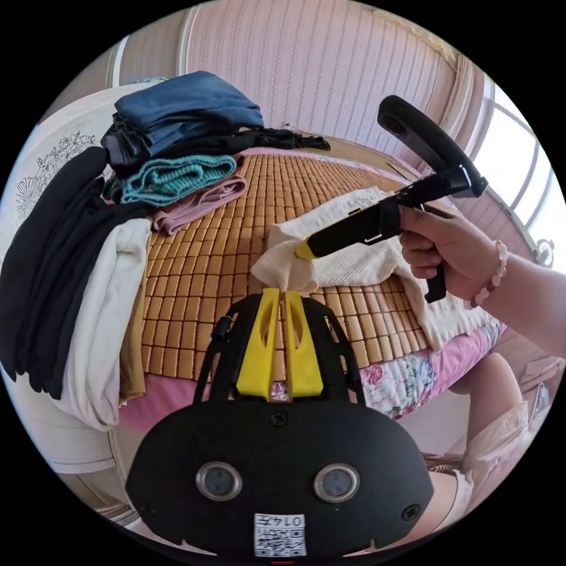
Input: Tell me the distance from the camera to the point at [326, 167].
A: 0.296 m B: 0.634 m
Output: B
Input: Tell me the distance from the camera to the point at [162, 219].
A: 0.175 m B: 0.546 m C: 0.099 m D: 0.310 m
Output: D
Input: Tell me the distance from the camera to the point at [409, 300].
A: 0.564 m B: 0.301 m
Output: B
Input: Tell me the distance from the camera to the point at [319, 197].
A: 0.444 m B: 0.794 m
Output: A
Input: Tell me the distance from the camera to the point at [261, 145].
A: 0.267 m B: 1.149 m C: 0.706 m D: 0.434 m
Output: C
